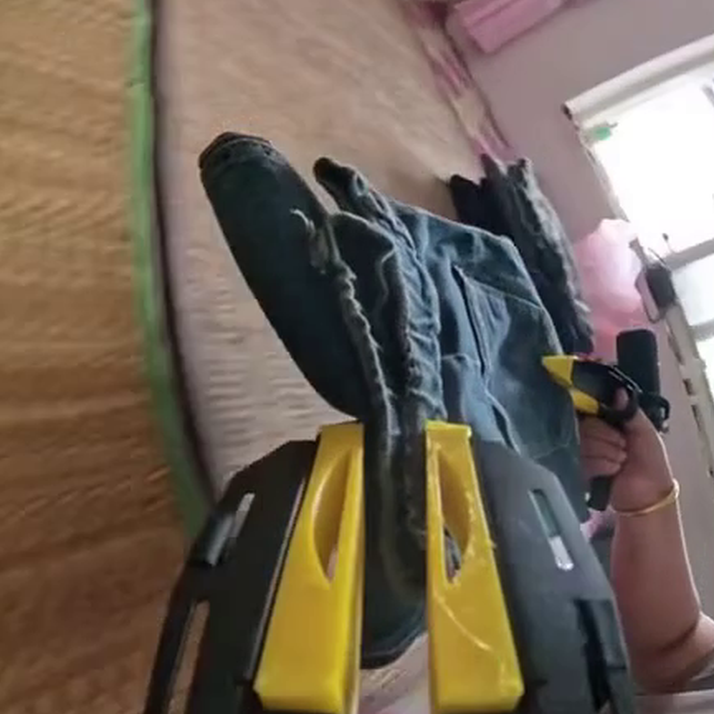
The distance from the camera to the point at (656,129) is 228.4 cm.
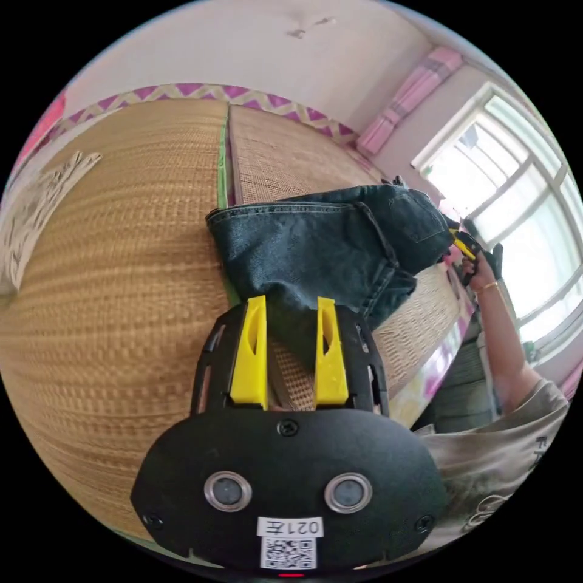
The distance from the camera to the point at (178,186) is 31.2 cm.
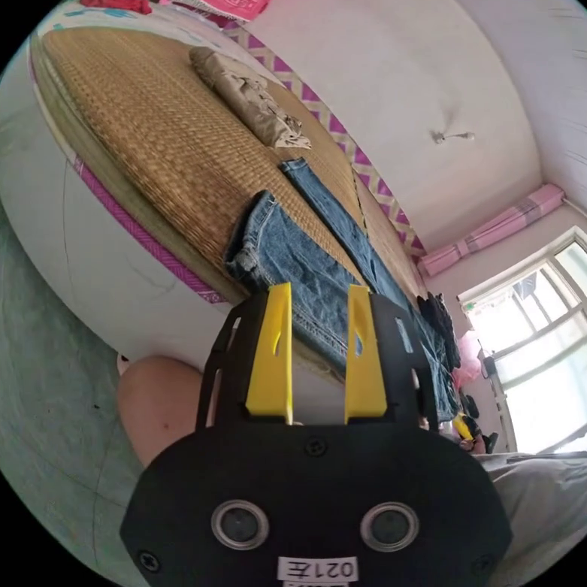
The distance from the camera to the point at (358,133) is 232.5 cm.
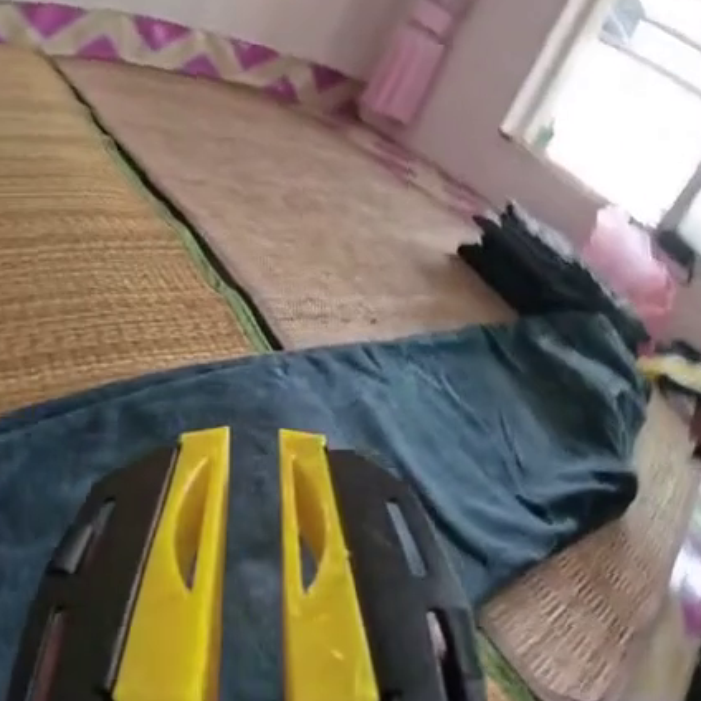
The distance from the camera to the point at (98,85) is 145.4 cm.
